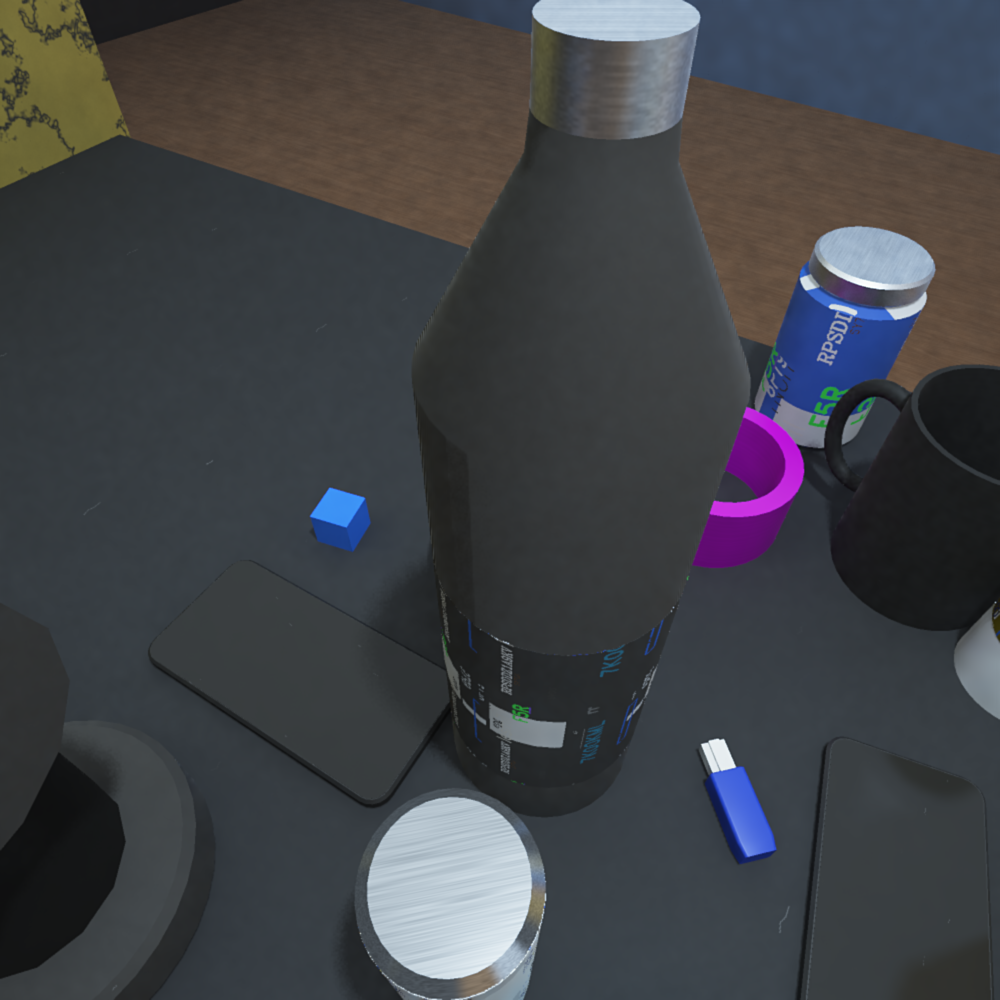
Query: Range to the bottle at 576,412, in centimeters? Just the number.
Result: 15.5
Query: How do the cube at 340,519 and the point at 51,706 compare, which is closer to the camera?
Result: point at 51,706
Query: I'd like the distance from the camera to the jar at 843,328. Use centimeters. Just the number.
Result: 41.9
